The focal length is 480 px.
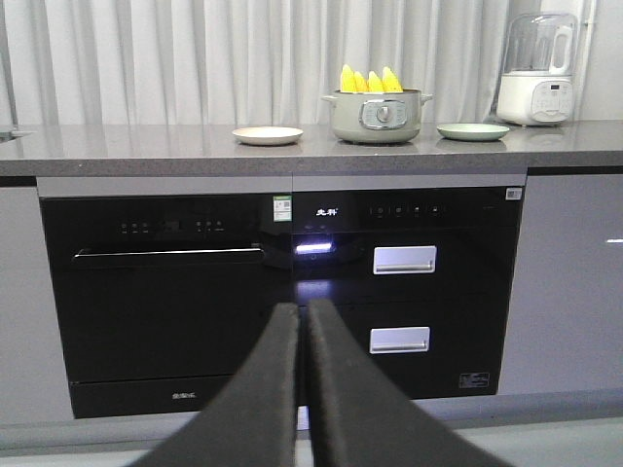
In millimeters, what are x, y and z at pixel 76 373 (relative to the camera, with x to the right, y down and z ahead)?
(-569, 406, 1245)

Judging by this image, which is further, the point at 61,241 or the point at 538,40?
the point at 538,40

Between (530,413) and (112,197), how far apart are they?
130.1 centimetres

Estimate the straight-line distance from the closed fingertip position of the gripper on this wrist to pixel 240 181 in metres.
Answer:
1.035

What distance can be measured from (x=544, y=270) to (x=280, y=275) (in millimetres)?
690

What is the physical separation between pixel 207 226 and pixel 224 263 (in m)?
0.101

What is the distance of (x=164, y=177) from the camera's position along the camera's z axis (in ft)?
3.673

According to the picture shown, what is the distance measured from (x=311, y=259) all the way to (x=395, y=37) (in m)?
0.882

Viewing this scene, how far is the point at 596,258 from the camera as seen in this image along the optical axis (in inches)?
50.42

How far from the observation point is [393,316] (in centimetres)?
129.0

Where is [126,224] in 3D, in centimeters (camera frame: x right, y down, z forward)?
(-41.0, 2.5, 114.5)

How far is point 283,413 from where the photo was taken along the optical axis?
72 mm

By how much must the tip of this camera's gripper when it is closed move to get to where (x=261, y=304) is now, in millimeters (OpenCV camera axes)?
(-100, 201, 1117)

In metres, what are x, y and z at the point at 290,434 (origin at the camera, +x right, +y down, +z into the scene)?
(-0.001, 0.030, 0.067)

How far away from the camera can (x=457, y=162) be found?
3.807ft

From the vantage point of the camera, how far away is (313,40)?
64.91 inches

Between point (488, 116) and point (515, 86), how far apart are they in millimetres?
170

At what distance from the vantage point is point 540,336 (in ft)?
4.412

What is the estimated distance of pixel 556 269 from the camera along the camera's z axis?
1281mm

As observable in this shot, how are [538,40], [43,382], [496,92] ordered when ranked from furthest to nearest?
[496,92] > [538,40] > [43,382]

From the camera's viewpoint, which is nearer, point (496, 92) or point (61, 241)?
point (61, 241)

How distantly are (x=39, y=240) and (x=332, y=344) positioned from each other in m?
1.206

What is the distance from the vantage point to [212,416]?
71 mm

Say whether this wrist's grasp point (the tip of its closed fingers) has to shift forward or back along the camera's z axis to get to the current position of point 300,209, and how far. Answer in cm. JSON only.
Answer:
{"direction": "forward", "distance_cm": 105.3}

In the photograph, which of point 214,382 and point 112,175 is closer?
point 112,175

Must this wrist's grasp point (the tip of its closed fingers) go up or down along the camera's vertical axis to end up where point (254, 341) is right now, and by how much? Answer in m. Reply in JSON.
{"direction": "down", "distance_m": 0.303}

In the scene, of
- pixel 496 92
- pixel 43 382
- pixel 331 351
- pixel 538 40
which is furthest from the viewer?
pixel 496 92
